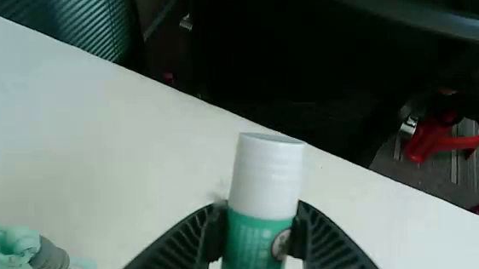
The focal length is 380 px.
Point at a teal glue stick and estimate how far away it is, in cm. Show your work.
Pixel: (267, 174)
Edges: (227, 241), (286, 250)
Size in the image = √((286 − 227)² + (250 − 241)²) = 60 px
Real size ≈ 2.0 cm
Distance from the camera = focal length × real size / size in the image = 380 × 2.0 / 60 = 12.7 cm
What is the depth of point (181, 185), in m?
0.433
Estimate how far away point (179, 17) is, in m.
1.385
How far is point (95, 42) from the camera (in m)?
1.109
